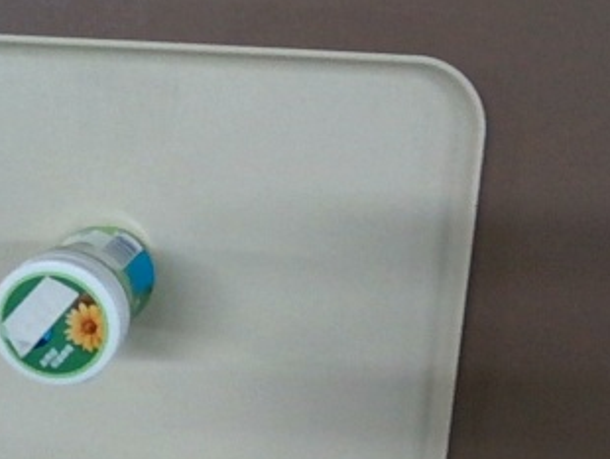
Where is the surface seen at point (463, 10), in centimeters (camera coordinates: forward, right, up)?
(36.1, 7.4, 10.1)

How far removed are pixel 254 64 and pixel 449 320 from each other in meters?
0.16

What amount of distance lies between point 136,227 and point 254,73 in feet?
0.32

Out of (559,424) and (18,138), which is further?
(559,424)

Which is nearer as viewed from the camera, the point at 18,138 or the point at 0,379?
the point at 18,138

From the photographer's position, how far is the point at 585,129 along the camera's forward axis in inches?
14.64

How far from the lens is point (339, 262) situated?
1.261 feet

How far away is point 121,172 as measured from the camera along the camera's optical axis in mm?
376

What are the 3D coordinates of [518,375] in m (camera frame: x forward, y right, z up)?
(0.397, 0.112, -0.077)

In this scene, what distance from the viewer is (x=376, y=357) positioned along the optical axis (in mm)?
394

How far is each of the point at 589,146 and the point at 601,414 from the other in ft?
0.47

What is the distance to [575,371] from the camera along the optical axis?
397mm

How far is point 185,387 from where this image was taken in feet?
1.31

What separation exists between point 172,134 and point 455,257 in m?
0.15

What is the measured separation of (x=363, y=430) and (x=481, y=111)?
17.5 centimetres

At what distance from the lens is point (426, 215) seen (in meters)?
0.38

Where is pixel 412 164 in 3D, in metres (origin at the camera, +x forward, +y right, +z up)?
(0.374, 0.052, 0.031)

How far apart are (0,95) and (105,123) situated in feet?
0.17

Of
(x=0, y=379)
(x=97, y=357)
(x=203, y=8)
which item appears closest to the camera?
(x=97, y=357)

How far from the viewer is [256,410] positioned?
401 millimetres

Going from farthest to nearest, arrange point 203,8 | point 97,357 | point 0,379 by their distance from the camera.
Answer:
point 0,379, point 203,8, point 97,357

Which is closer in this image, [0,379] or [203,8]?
[203,8]

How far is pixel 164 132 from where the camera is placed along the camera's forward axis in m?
0.37
